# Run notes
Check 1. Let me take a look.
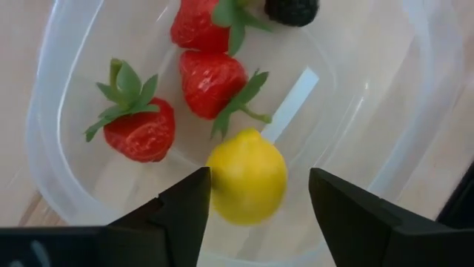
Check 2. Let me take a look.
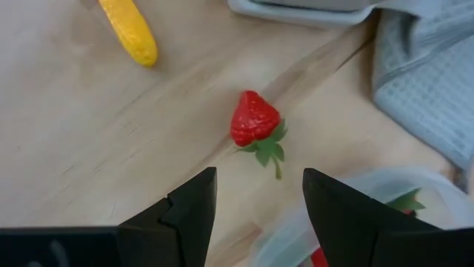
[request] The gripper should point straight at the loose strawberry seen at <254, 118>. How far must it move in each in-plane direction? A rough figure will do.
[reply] Left by 2 mm; up by 18 mm.
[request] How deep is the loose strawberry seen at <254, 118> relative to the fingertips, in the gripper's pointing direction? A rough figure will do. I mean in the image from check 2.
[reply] 37 mm.
